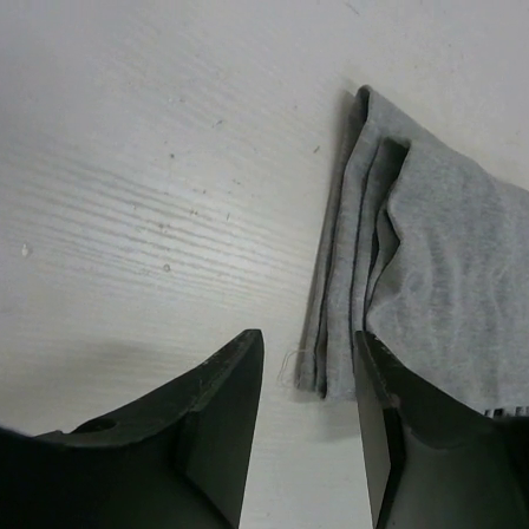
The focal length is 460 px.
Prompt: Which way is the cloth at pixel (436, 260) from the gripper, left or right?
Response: right

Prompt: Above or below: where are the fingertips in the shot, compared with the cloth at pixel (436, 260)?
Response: below

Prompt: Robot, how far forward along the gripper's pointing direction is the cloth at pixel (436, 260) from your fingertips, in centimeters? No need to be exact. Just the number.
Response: 11

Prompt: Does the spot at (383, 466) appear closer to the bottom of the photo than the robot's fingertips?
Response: yes

